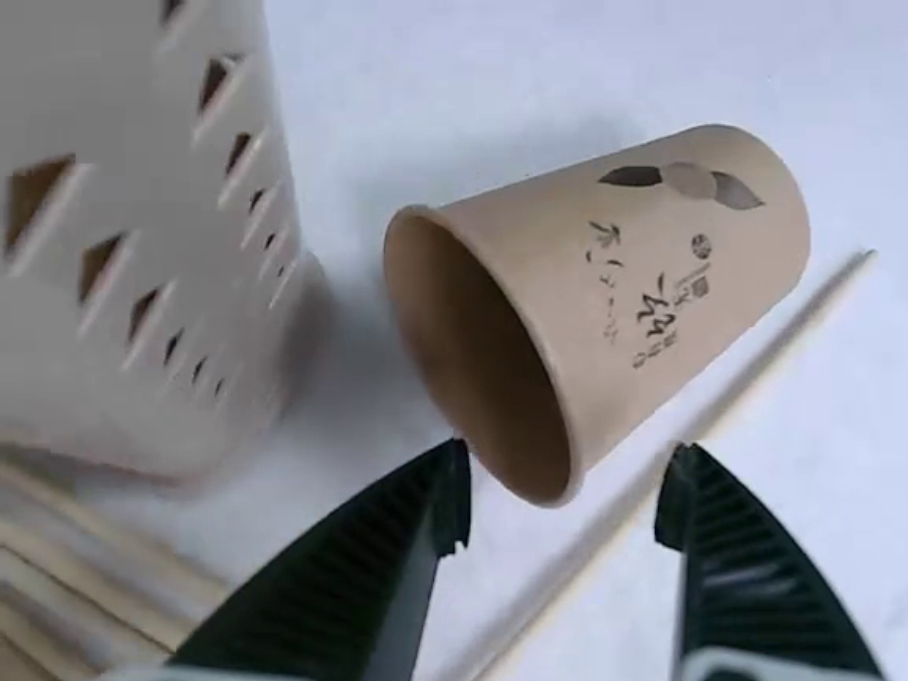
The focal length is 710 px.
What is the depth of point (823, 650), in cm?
8.3
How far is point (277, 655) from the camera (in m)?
0.08
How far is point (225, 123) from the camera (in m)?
0.09
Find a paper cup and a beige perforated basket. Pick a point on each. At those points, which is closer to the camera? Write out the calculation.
Paper cup: pixel (564, 298), depth: about 13.1 cm
Beige perforated basket: pixel (155, 268), depth: about 9.1 cm
Depths: 9.1 < 13.1
Closer to the camera: beige perforated basket
